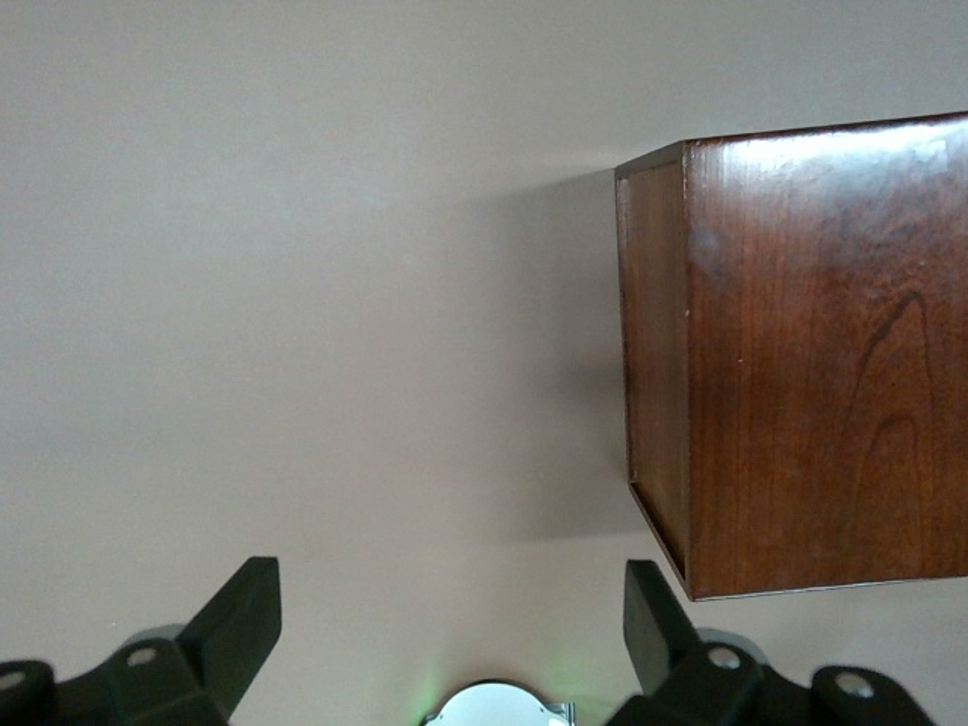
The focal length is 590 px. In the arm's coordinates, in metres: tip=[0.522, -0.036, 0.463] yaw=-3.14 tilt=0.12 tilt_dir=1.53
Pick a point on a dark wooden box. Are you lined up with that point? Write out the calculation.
Dark wooden box: pixel (794, 260)
Going straight down, the gripper lands at: (481, 335)
Error right in the picture ≈ 0.221 m
Error up in the picture ≈ 0.081 m
Picture right, in the arm's axes = (cos(yaw), sin(yaw)) = (cos(-3.14), sin(-3.14)) = (-1.000, -0.002)
Picture up, in the arm's axes = (-sin(yaw), cos(yaw)) = (0.002, -1.000)
Move = error right × picture right + error up × picture up = 0.221 × (-1.000, -0.002) + 0.081 × (0.002, -1.000) = (-0.221, -0.081) m
New position = tip + move = (0.522, -0.036) + (-0.221, -0.081) = (0.301, -0.117) m
Distance to move = √((-0.221)² + (-0.081)²) = 0.235 m
Lined up (within 0.02 m)? 0.235 ≥ 0.02, so no
